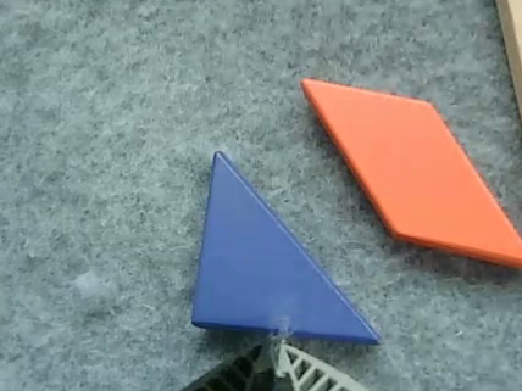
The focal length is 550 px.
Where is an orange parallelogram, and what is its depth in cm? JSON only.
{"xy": [416, 171], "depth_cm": 13.4}
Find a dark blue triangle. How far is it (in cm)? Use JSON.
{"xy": [259, 269], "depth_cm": 13.4}
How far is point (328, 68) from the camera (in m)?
0.151
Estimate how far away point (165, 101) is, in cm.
15.5
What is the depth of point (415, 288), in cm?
13.9
